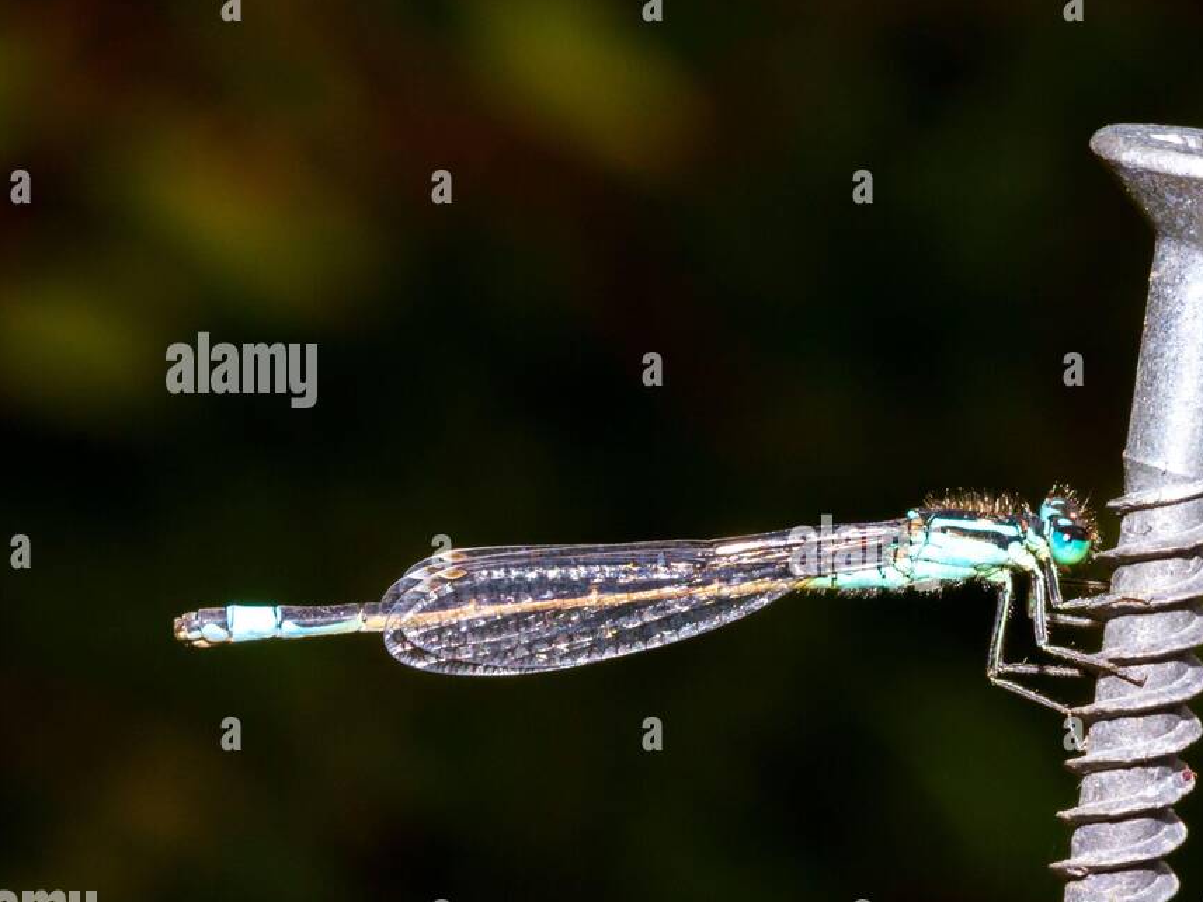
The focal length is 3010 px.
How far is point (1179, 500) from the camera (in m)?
0.085
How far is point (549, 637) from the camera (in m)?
0.121
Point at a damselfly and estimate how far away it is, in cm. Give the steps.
Position in the image: (694, 587)
Edge pixels: (176, 631), (1095, 543)
Span in the image = √((1095 - 176)² + (631 - 543)²) = 923 px
Real span ≈ 3.6 cm
Depth = focal length · real span / span in the image = 3010 · 3.6 / 923 = 11.7 cm
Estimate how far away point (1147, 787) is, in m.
0.087
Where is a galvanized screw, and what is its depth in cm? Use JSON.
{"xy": [1154, 615], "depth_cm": 8.7}
